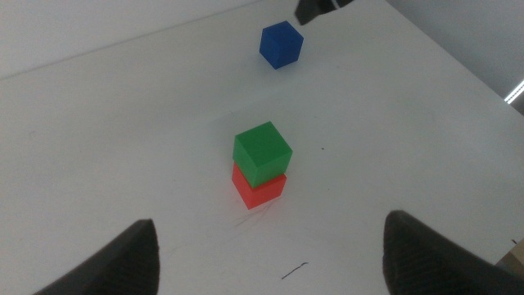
If I wanted my jaws lined up with the green cube, how far would I slide sideways?

Relative to the jaws, the side-to-side position of the green cube is 0.2 cm left.

how far is the green cube in front of gripper along the direction its pointing

For the fingertips to be even with the green cube, the arm must advance 30.4 cm.

